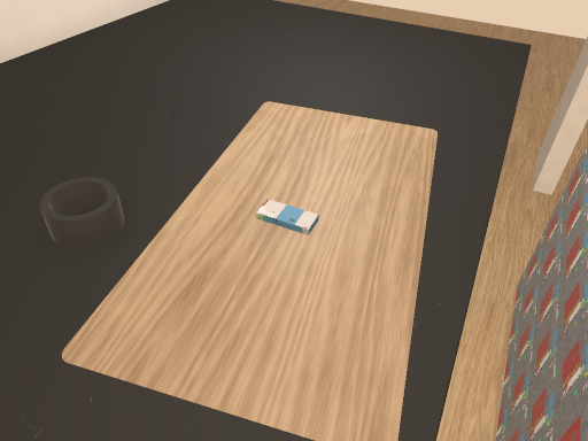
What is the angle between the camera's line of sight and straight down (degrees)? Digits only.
51
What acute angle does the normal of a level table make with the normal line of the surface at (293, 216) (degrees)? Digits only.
0
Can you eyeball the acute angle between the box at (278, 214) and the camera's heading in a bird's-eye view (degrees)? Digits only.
67
